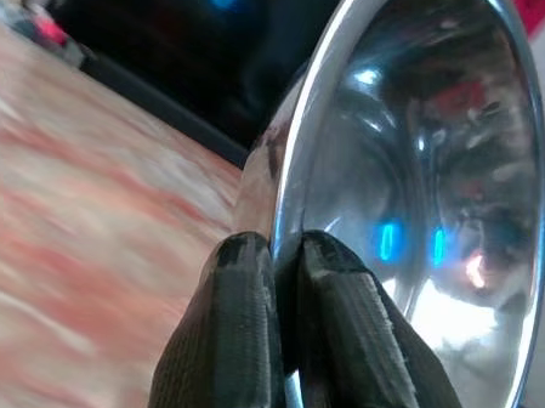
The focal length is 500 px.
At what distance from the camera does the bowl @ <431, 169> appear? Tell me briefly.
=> The range from the camera to the bowl @ <431, 169> is 19.0 cm.
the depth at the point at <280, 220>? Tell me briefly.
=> The camera is separated from the point at <280, 220> by 8.8 cm.
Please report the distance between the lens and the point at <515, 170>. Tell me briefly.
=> From where the picture was taken, the point at <515, 170> is about 19.4 cm away.
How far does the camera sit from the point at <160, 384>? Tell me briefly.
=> The camera is separated from the point at <160, 384> by 6.3 cm.
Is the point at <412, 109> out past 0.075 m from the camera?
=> yes
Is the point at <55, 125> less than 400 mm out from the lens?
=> no
